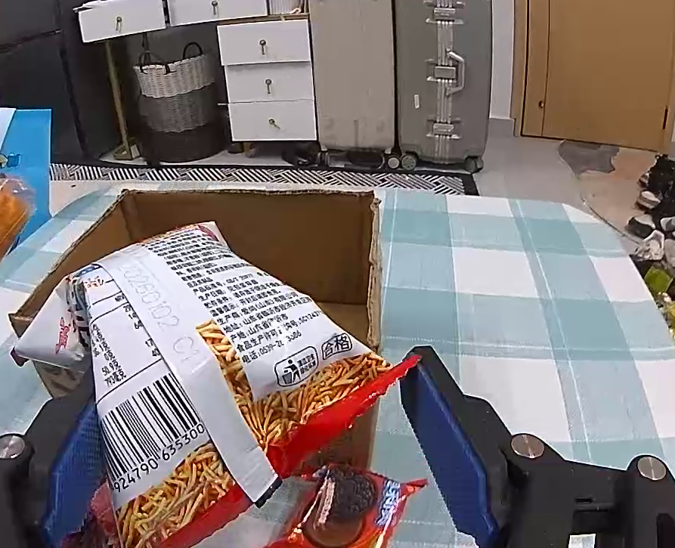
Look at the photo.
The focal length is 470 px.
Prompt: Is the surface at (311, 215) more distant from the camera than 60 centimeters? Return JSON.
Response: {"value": false}

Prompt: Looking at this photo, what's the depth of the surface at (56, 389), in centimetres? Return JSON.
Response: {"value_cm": 25.4}

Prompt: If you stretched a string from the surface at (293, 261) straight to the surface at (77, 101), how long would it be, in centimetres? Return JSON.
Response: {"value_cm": 208.6}

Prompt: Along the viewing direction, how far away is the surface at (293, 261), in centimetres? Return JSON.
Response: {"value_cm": 36.7}

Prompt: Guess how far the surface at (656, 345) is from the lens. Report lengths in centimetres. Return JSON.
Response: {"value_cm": 34.3}

